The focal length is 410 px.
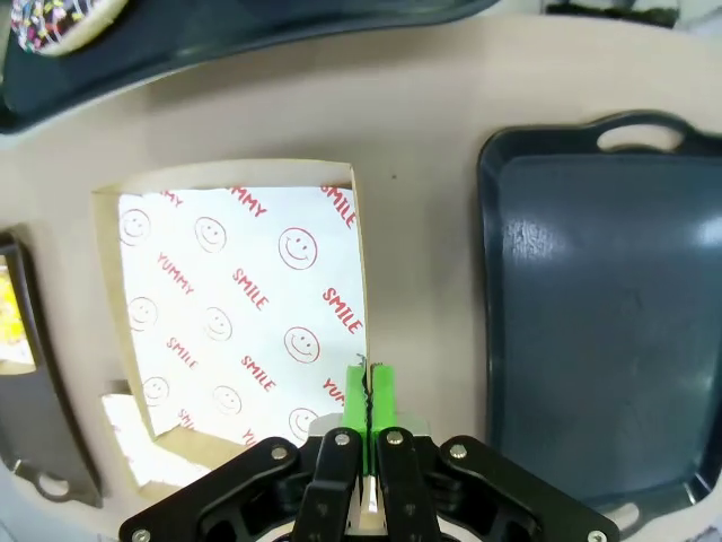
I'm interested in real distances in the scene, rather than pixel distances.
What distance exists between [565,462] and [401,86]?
364 mm

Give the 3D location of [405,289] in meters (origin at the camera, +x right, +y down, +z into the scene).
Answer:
(0.034, 0.007, 0.323)

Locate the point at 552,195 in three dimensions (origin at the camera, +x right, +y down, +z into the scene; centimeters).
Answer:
(14.6, -6.5, 28.7)

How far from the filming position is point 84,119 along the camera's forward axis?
33.1cm

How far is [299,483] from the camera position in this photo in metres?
0.093

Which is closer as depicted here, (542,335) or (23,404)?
(542,335)

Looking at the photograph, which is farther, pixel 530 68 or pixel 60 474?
pixel 60 474

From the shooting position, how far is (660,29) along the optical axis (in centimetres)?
24.2

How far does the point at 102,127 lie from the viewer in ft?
1.083

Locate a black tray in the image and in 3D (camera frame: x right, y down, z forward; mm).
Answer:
[609,305], at (205, 21, 296)

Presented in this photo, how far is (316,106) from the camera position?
302mm

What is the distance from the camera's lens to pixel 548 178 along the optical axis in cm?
28.6

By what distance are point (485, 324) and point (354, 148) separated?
17.0 cm

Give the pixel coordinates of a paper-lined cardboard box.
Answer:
[237, 305]

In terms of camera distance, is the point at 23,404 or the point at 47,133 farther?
the point at 23,404

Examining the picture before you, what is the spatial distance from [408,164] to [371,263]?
83 millimetres

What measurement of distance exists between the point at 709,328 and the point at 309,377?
0.370 metres

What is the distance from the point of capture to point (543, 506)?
7.3 centimetres

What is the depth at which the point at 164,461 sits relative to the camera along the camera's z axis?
1.258ft
